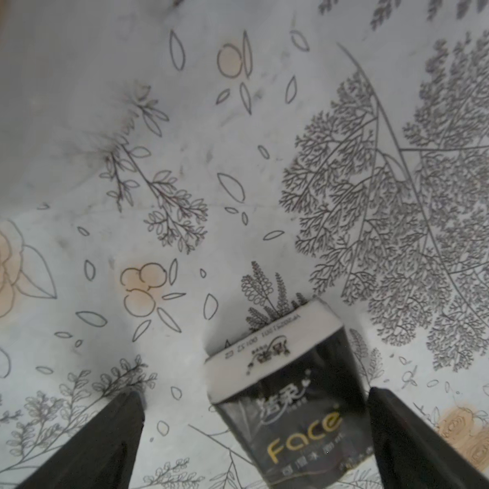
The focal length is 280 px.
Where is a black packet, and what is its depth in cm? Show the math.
Location: (294, 402)
Edges: (236, 439), (358, 372)
Span in the image = sqrt((358 - 236)^2 + (439 - 372)^2) = 139 px
Real span ≈ 4.4 cm
Depth = focal length * real span / span in the image = 280 * 4.4 / 139 = 8.9 cm
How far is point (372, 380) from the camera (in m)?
0.13
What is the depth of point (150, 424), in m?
0.10
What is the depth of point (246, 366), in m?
0.09
